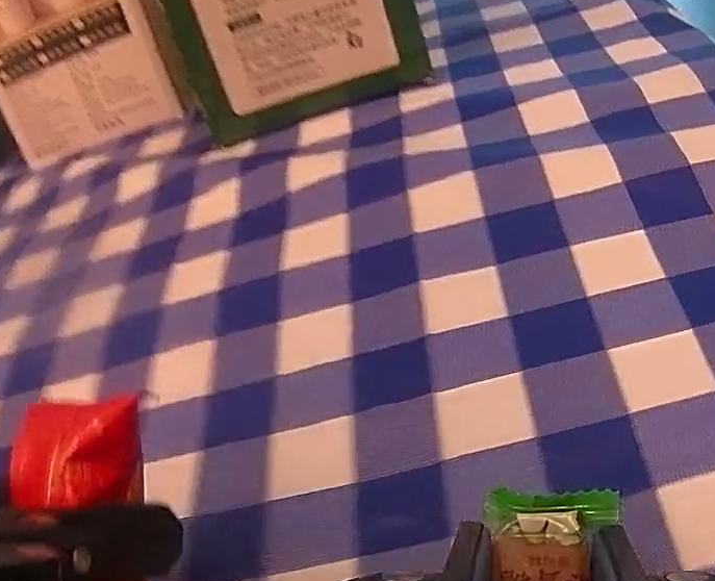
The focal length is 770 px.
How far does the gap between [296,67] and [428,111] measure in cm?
7.8

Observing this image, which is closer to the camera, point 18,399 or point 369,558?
point 369,558

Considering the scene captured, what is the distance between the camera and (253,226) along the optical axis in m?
0.353

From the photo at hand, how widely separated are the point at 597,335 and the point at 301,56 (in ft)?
0.794

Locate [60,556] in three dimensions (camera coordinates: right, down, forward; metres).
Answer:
(-0.062, 0.050, 0.142)

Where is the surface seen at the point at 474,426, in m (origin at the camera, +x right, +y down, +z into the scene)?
(0.034, 0.040, 0.228)

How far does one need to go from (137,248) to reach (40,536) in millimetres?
249

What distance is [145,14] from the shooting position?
464 mm

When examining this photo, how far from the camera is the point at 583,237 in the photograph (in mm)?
276

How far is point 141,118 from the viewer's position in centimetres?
50.5

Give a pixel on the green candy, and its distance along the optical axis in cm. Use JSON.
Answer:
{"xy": [548, 575], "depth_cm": 11.7}

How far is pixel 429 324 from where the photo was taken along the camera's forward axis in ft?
0.879

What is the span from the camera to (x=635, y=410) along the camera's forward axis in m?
0.212

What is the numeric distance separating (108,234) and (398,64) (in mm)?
177

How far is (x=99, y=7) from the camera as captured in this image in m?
0.461

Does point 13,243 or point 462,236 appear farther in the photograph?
point 13,243

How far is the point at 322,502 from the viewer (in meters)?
0.224

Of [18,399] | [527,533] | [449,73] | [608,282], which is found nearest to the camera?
[527,533]
